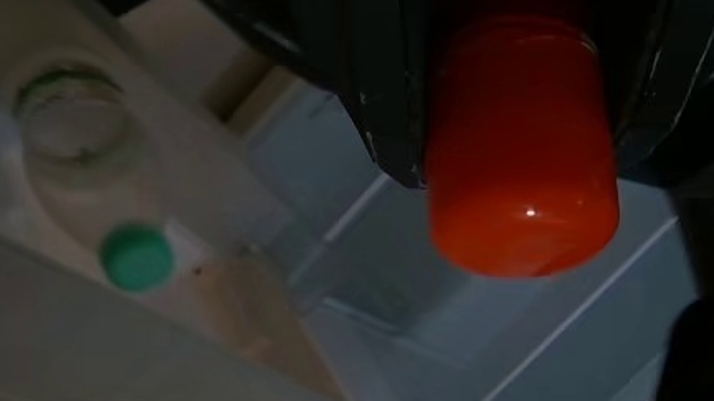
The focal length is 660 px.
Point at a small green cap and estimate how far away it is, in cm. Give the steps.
Pixel: (134, 251)
Endpoints: (106, 272), (165, 243)
Size in the image = sqrt((165 - 106)^2 + (272 - 243)^2) = 66 px
Actual size ≈ 2.6 cm
Distance = focal length * actual size / size in the image = 660 * 2.6 / 66 = 26.0 cm
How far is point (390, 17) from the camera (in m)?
0.067
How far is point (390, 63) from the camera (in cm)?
7.2
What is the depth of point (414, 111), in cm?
8.0
